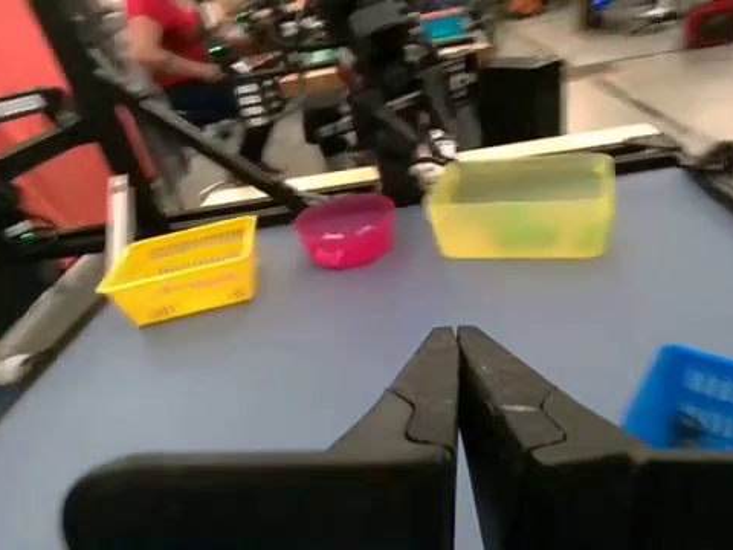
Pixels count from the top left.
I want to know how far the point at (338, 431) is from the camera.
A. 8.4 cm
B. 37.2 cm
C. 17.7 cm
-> B.
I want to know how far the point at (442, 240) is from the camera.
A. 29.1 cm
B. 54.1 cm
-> B.
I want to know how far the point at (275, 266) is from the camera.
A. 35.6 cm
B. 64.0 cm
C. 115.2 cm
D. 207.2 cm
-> B.
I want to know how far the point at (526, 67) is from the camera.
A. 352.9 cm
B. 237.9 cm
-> B.
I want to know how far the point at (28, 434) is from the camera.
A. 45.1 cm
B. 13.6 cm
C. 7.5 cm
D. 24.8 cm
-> A.
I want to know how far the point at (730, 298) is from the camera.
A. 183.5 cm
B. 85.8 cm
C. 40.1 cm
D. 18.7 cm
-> C.
